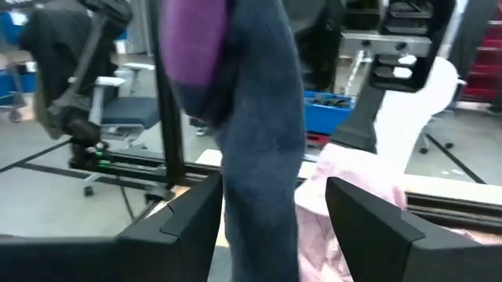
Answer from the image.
(1) Which way is the pale pink garment located at [353, 164], left or right of the gripper jaws?
Solution: right
(2) Report the depth value at the pale pink garment located at [353, 164].
Solution: 396 mm
